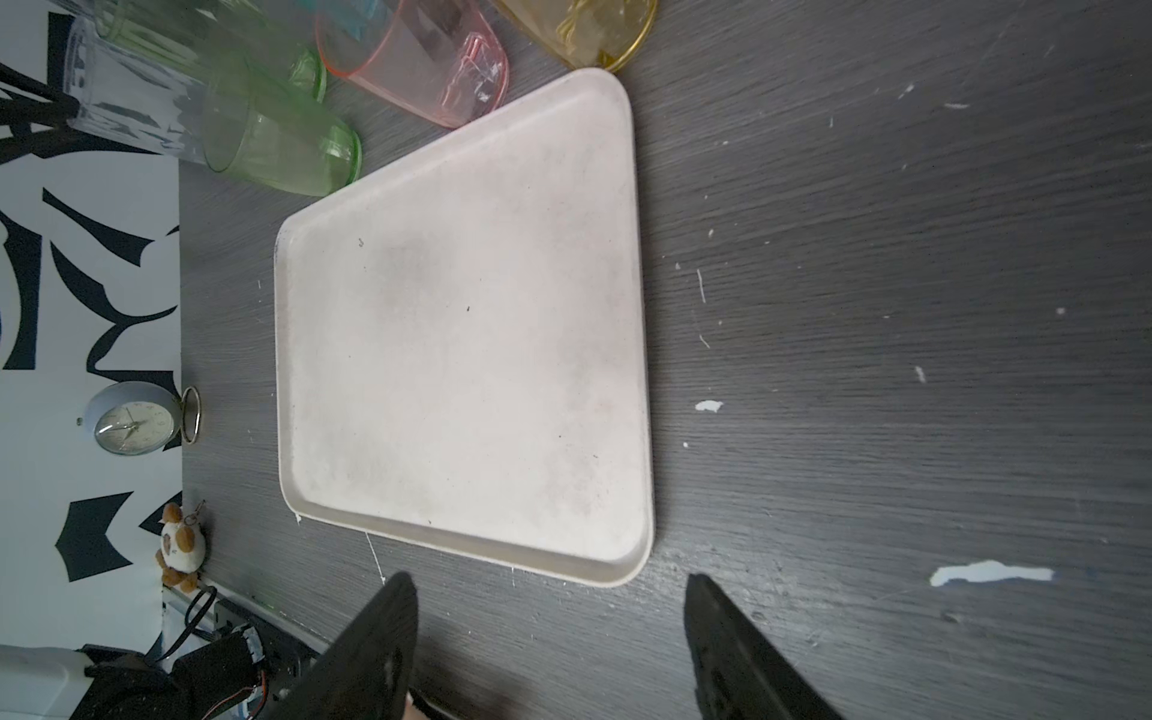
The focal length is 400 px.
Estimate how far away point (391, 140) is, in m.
0.337
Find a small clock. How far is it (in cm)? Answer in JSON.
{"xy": [134, 416], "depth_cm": 49.3}
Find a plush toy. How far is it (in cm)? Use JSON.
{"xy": [182, 538], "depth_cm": 48.8}
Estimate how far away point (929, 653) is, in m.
0.158
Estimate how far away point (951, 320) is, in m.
0.156
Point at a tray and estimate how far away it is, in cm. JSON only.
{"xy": [462, 371], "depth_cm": 28.7}
